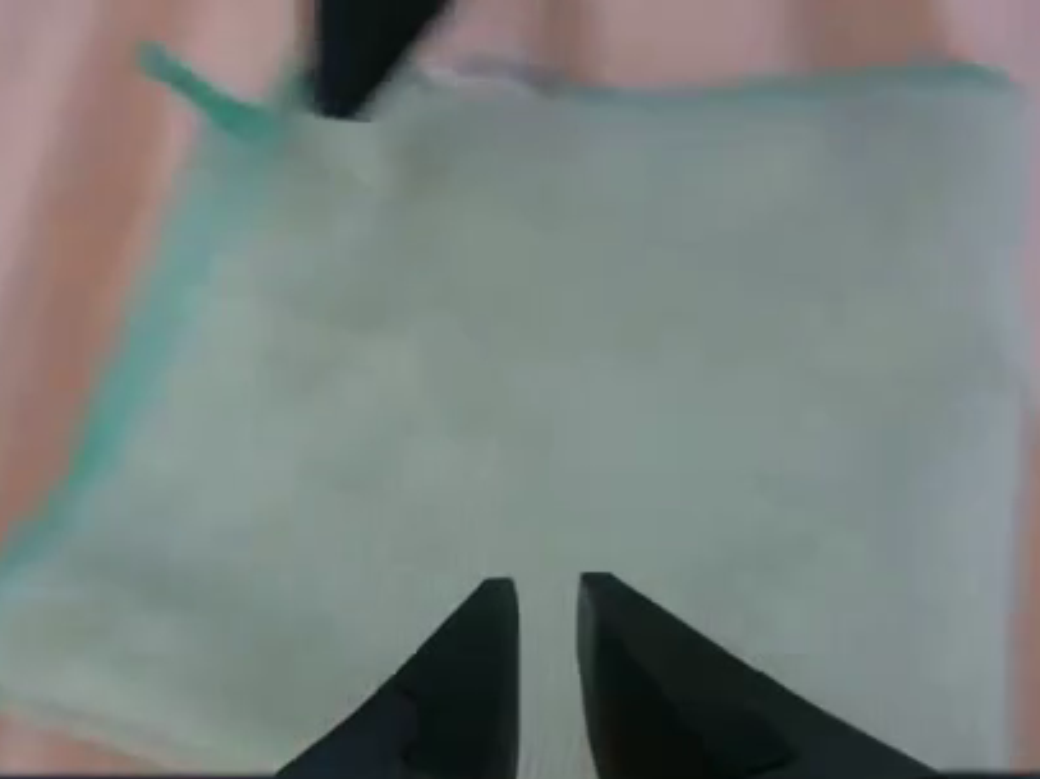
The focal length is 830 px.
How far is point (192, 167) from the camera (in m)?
0.232
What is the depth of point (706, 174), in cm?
20.0
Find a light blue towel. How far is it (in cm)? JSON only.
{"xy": [563, 333], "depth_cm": 19.0}
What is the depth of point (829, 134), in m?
0.198
